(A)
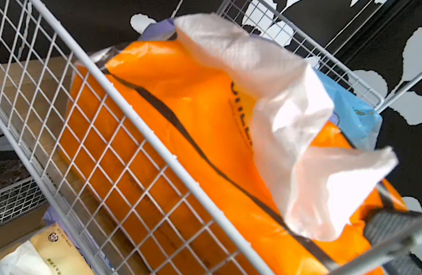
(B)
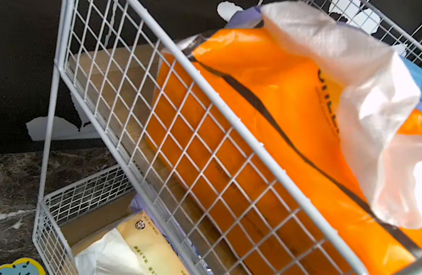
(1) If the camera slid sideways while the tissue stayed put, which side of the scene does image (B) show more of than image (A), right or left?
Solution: left
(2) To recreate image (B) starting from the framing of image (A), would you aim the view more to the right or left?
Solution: left
